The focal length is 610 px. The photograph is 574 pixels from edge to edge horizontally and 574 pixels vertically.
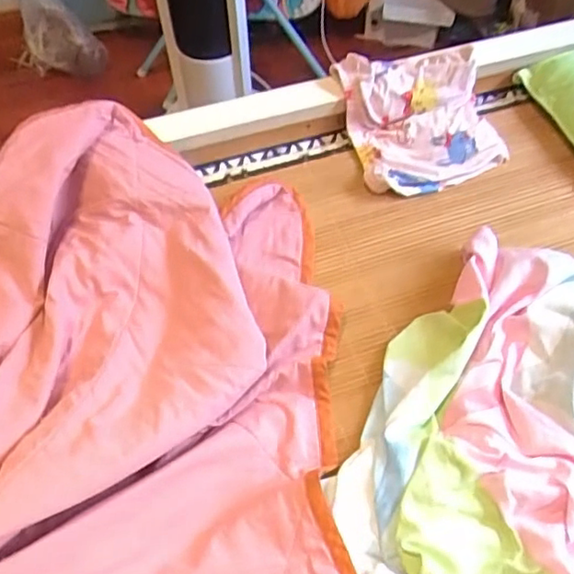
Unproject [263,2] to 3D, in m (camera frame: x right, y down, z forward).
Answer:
(-0.060, -0.730, 1.552)

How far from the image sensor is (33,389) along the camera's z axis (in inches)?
24.59

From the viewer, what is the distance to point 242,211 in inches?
30.56

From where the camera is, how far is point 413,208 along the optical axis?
2.702ft

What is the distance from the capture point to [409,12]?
161.1 cm

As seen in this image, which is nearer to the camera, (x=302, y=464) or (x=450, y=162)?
(x=302, y=464)

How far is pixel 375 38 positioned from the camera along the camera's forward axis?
5.565 ft

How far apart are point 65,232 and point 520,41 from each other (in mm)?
749

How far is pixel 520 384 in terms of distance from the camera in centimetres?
64.2

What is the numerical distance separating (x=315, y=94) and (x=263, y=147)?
0.343ft

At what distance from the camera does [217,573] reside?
0.559m

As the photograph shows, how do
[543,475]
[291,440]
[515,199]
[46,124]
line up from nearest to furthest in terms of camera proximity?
[543,475] < [291,440] < [46,124] < [515,199]

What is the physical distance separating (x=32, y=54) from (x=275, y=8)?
2.121ft

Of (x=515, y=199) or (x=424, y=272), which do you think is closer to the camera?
(x=424, y=272)

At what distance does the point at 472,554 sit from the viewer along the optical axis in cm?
56.5

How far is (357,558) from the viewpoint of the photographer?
567 mm

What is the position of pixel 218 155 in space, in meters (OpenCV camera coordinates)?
(-0.097, -0.187, 0.863)

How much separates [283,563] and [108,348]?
0.942 feet

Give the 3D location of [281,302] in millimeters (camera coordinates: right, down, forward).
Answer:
(-6, 18, 718)

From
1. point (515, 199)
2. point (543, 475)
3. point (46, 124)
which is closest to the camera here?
point (543, 475)

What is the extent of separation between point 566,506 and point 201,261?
454 mm

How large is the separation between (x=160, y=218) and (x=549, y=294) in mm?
458

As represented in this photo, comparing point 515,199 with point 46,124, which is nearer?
point 46,124
